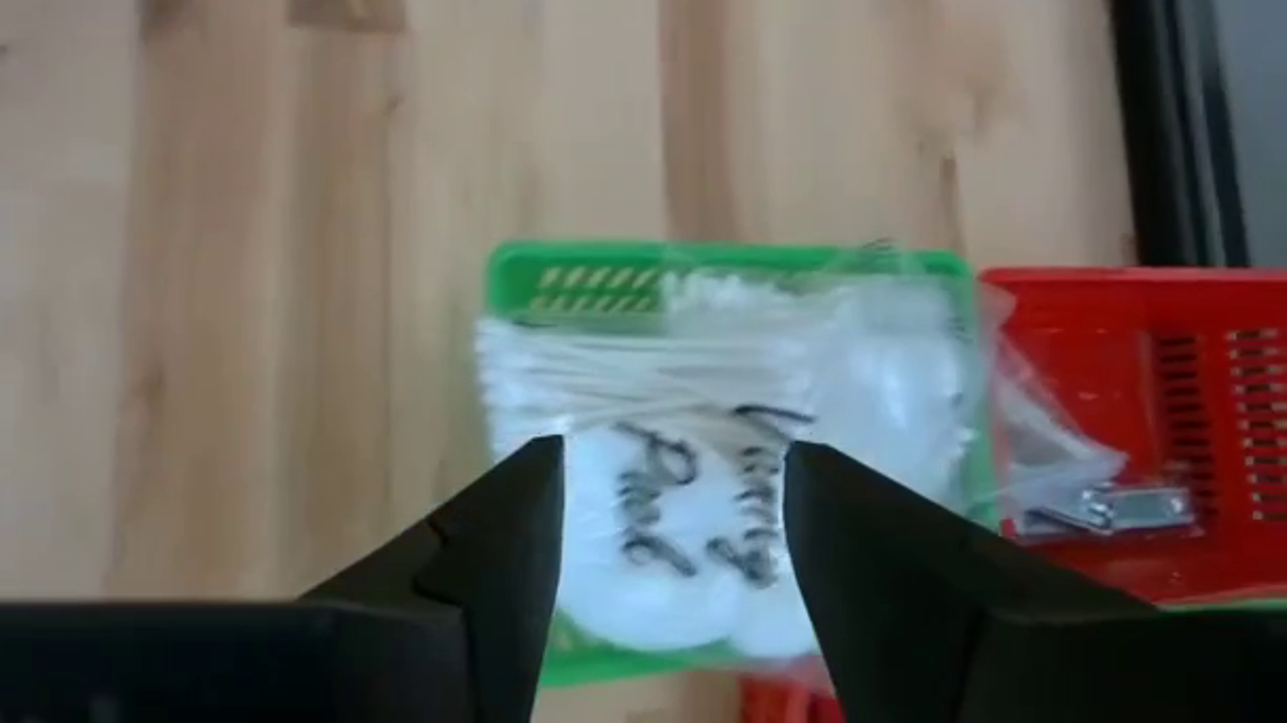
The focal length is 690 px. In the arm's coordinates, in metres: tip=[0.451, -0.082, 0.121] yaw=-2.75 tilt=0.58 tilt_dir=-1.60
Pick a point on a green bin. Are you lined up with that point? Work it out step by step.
Green bin: at (565, 280)
Going straight down, the gripper lands at: (598, 460)
Error right in the picture ≈ -0.004 m
Error up in the picture ≈ 0.048 m
Picture right, in the arm's axes = (cos(yaw), sin(yaw)) = (cos(-2.75), sin(-2.75)) = (-0.924, -0.382)
Picture up, in the arm's axes = (-sin(yaw), cos(yaw)) = (0.382, -0.924)
Move = error right × picture right + error up × picture up = -0.004 × (-0.924, -0.382) + 0.048 × (0.382, -0.924) = (0.022, -0.043) m
Goal = tip + move = (0.451, -0.082) + (0.022, -0.043) = (0.473, -0.125) m
Distance to move = √(0.022² + (-0.043)²) = 0.048 m
Lined up (within 0.02 m)? 0.048 ≥ 0.02, so no
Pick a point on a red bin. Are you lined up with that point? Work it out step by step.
Red bin: at (1173, 418)
Going straight down, the gripper lands at: (598, 460)
Error right in the picture ≈ 0.271 m
Error up in the picture ≈ 0.018 m
Picture right, in the arm's axes = (cos(yaw), sin(yaw)) = (cos(-2.75), sin(-2.75)) = (-0.924, -0.382)
Picture up, in the arm's axes = (-sin(yaw), cos(yaw)) = (0.382, -0.924)
Move = error right × picture right + error up × picture up = 0.271 × (-0.924, -0.382) + 0.018 × (0.382, -0.924) = (-0.244, -0.120) m
Goal = tip + move = (0.451, -0.082) + (-0.244, -0.120) = (0.207, -0.202) m
Distance to move = √((-0.244)² + (-0.120)²) = 0.272 m
Lined up (within 0.02 m)? 0.272 ≥ 0.02, so no
